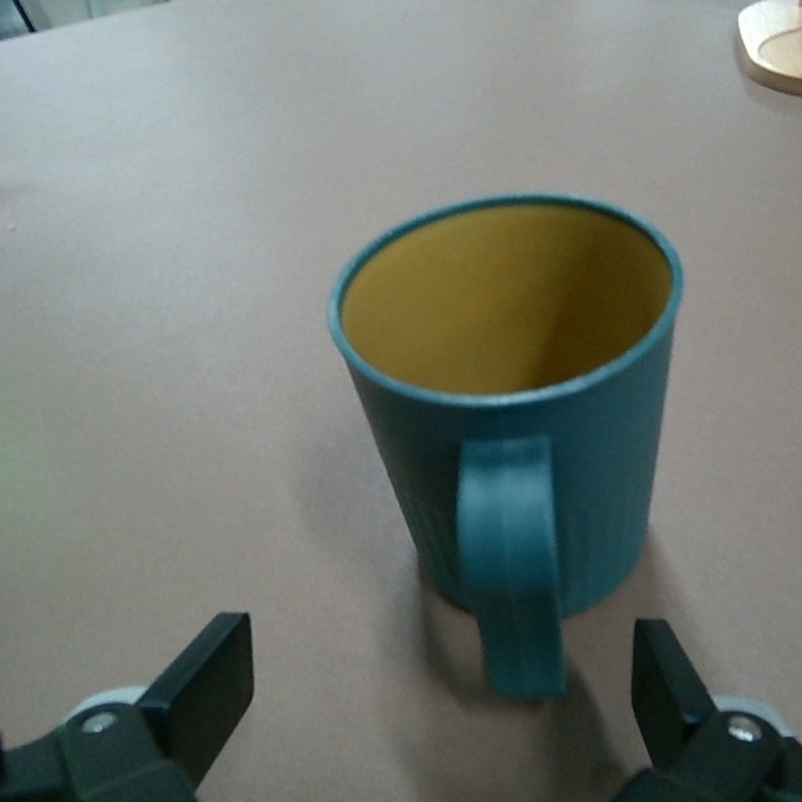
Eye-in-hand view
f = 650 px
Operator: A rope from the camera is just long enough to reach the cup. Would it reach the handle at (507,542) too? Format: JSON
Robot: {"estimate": "yes"}
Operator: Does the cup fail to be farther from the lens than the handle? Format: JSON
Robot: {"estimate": "no"}
